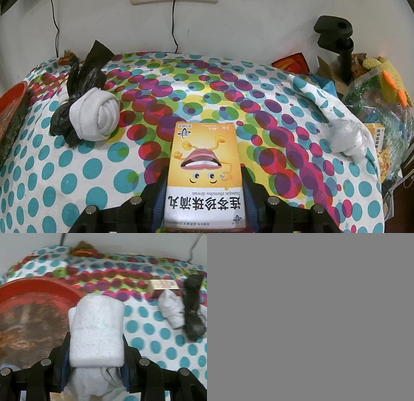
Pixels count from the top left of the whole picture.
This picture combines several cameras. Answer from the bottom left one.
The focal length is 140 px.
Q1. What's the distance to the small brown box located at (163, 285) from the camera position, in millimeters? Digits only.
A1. 262

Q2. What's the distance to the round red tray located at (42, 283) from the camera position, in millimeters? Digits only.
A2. 257

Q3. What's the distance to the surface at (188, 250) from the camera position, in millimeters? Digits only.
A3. 315

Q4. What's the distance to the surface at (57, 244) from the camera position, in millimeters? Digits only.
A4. 336

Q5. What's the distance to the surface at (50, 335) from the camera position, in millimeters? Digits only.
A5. 235

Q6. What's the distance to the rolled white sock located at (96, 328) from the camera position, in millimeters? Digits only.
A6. 92

